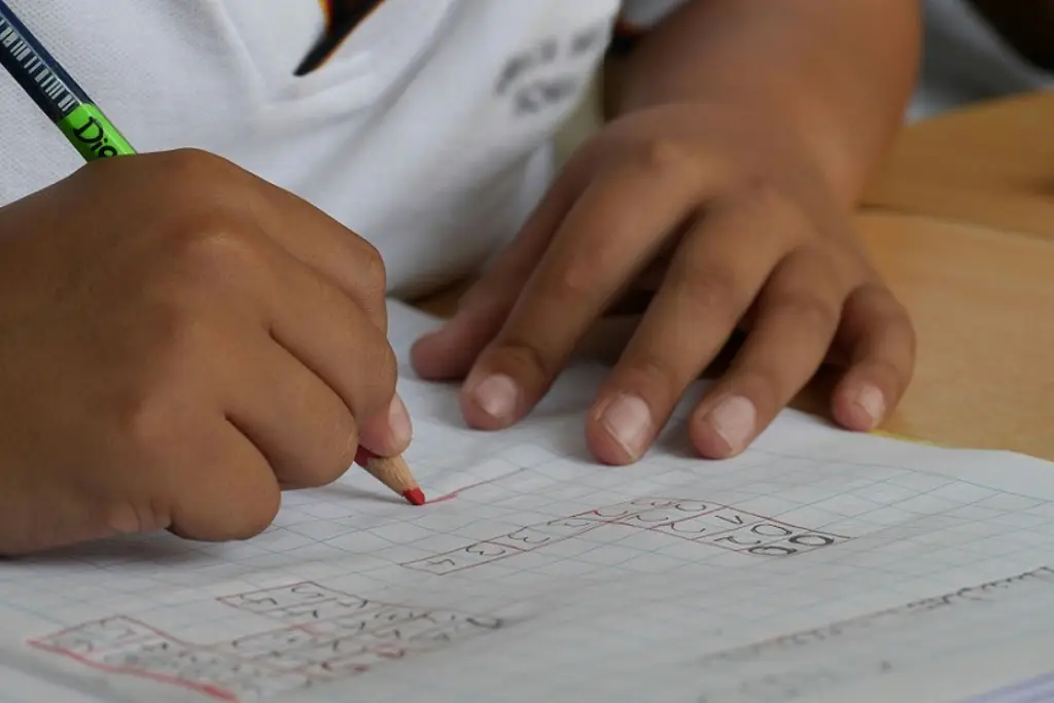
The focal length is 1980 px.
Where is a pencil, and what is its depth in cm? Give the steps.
Position in the image: (391, 475)
Endpoints: (358, 450), (424, 498)
Size in the image = sqrt((424 - 358)^2 + (498 - 450)^2) = 82 px
Actual size: about 1.6 cm
Distance from the camera = focal length * actual size / size in the image = 1980 * 1.6 / 82 = 38.6 cm
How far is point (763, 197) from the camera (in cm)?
46.9
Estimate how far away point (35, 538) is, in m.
0.356
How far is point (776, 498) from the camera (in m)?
0.384
